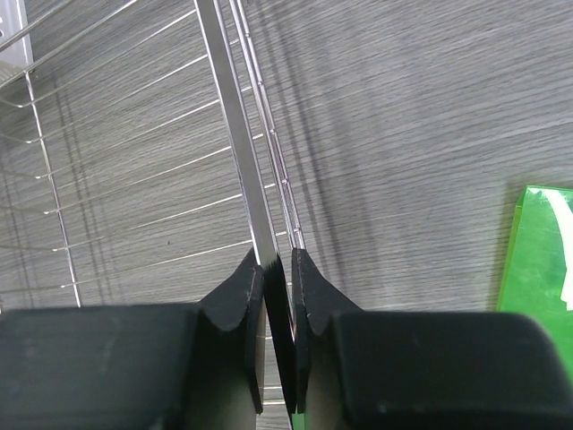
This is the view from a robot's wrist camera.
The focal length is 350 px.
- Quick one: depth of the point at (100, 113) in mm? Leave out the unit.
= 288
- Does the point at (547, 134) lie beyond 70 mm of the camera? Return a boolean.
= True
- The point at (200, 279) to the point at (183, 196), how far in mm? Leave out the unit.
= 63
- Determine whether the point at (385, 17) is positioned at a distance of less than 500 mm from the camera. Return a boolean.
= True
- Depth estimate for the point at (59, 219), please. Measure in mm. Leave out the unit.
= 315
